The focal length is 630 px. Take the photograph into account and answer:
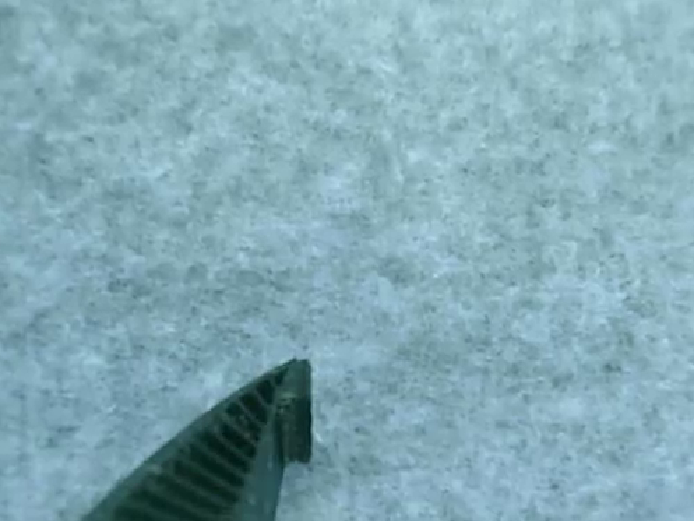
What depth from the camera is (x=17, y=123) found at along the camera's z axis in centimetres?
12.2

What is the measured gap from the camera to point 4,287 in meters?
0.120

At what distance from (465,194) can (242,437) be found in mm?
68

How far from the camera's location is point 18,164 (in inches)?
4.79

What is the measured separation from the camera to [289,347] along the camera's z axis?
0.126m

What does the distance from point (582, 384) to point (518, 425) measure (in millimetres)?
17

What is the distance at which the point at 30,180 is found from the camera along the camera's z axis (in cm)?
12.2

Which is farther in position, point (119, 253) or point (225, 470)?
point (119, 253)

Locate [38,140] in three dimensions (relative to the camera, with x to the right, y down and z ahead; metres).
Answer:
(-0.059, -0.023, 0.122)

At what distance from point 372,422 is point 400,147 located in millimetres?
57

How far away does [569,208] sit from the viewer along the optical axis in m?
0.136

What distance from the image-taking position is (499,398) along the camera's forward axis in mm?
131

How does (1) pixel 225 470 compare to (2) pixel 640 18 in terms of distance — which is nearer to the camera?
(1) pixel 225 470

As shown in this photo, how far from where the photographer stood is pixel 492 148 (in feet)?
0.441

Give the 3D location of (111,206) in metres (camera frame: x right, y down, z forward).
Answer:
(-0.046, -0.011, 0.123)

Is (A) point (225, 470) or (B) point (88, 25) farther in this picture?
(B) point (88, 25)

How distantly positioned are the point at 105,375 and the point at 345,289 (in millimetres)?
49

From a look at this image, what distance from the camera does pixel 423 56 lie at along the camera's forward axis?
0.439 feet

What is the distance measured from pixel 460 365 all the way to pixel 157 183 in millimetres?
71

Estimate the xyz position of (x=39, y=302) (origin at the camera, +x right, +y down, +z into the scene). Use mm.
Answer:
(-58, 8, 121)

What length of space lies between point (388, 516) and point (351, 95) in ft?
0.282
